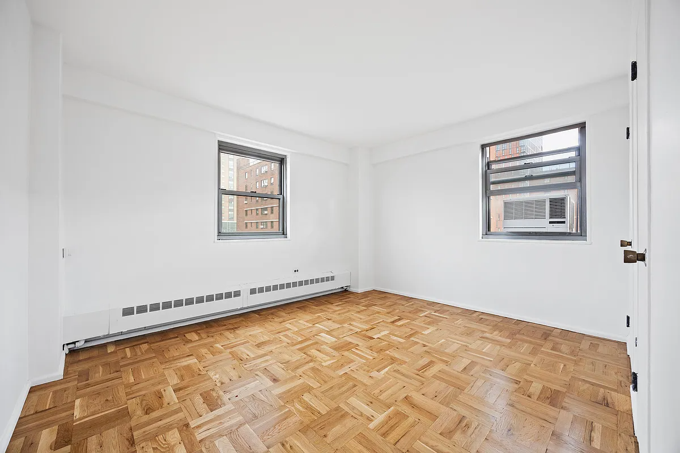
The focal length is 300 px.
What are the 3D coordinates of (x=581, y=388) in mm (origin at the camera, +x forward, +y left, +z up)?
(2100, -1702, -1142)

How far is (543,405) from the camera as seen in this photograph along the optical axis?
75.3 inches

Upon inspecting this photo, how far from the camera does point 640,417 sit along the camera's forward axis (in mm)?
1412

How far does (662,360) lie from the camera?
0.78m

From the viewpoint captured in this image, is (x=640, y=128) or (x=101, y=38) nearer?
(x=640, y=128)

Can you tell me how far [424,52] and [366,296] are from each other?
3.51 meters

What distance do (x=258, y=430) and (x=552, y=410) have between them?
180 centimetres

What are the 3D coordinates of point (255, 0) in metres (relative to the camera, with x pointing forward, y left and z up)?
(1.93, 0.55, 1.47)

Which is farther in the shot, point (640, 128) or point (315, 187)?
point (315, 187)

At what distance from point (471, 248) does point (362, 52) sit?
2.87 meters

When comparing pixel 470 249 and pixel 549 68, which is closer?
pixel 549 68

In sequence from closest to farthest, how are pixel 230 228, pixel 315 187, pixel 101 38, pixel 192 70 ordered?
1. pixel 101 38
2. pixel 192 70
3. pixel 230 228
4. pixel 315 187

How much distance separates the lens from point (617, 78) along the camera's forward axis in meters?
2.93

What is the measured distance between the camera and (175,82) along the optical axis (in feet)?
9.87

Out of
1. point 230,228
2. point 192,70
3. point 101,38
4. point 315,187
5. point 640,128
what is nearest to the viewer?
point 640,128

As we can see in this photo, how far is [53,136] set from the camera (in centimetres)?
224

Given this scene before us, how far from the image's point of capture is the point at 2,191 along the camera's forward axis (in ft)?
5.27

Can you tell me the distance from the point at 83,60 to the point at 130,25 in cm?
88

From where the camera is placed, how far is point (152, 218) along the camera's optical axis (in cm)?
322

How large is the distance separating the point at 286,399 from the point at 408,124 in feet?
12.0

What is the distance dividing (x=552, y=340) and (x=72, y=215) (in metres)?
4.77

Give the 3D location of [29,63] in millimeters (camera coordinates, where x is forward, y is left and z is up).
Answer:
(2119, 2214, 1165)

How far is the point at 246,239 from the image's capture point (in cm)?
409
